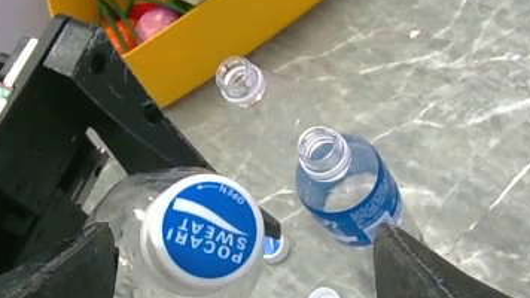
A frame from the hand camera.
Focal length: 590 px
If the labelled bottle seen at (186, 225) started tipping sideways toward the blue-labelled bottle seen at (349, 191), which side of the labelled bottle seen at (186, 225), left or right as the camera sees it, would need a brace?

right

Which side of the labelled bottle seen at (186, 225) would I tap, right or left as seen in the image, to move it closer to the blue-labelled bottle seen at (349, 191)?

left

